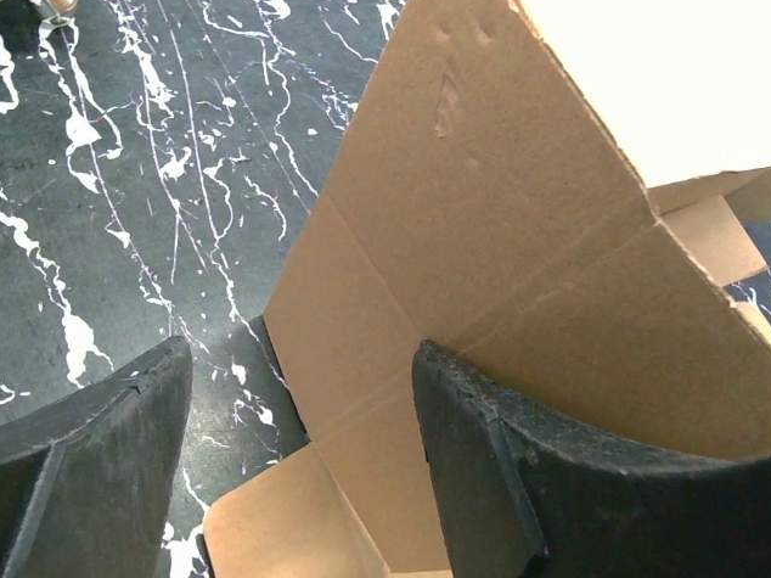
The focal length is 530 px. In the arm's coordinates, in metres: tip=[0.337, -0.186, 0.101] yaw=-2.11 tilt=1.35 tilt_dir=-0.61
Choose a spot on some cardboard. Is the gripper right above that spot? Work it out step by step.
Cardboard: at (583, 127)
Going straight down, the gripper lands at: (245, 420)
Error right in the image ≈ 0.024 m
Error up in the image ≈ 0.012 m
Image right, in the arm's axes = (cos(yaw), sin(yaw)) = (cos(-2.11), sin(-2.11)) = (-0.513, -0.858)
Image up, in the arm's axes = (-sin(yaw), cos(yaw)) = (0.858, -0.513)
Move = error right × image right + error up × image up = 0.024 × (-0.513, -0.858) + 0.012 × (0.858, -0.513) = (-0.002, -0.027) m
New position = tip + move = (0.337, -0.186) + (-0.002, -0.027) = (0.335, -0.213) m
Distance to move = √((-0.002)² + (-0.027)²) = 0.027 m
Lined up (within 0.02 m)? 0.027 ≥ 0.02, so no
